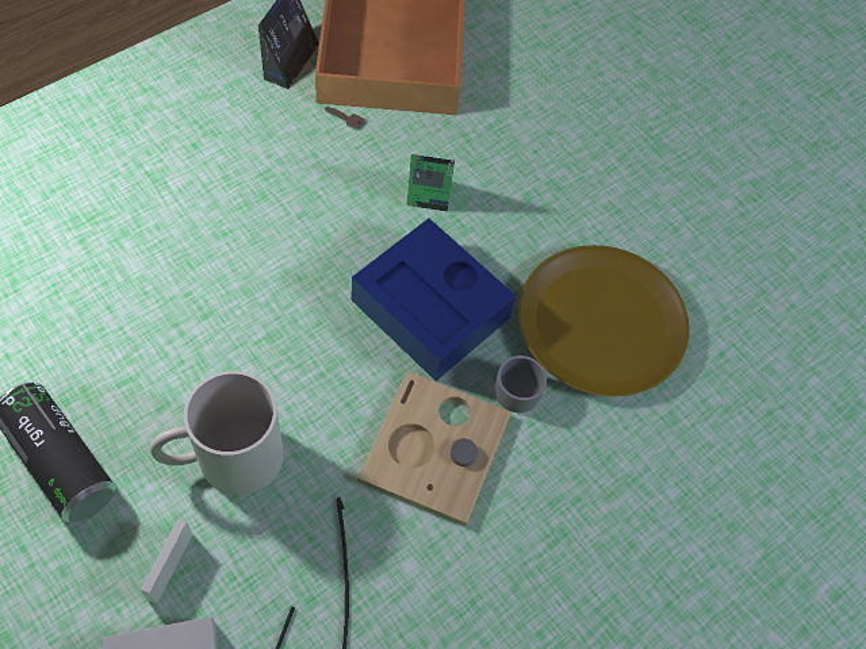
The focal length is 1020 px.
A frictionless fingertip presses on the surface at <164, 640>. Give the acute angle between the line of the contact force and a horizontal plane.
approximately 90 degrees

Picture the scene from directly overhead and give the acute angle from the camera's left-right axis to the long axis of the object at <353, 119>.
approximately 28 degrees

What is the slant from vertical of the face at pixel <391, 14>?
approximately 90 degrees

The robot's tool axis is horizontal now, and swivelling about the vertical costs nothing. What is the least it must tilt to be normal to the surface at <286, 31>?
approximately 20 degrees

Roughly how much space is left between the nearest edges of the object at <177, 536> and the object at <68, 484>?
approximately 6.9 centimetres

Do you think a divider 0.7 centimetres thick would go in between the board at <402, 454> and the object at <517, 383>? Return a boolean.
false

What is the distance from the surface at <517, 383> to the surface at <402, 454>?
approximately 14.0 centimetres

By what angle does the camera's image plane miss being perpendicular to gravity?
approximately 29 degrees

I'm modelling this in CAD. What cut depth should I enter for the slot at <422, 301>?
approximately 0.5 centimetres

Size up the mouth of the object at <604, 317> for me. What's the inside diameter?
approximately 17.6 centimetres

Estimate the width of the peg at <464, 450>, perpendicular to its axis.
approximately 2.6 centimetres

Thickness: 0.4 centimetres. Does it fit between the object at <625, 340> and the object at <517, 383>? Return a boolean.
true

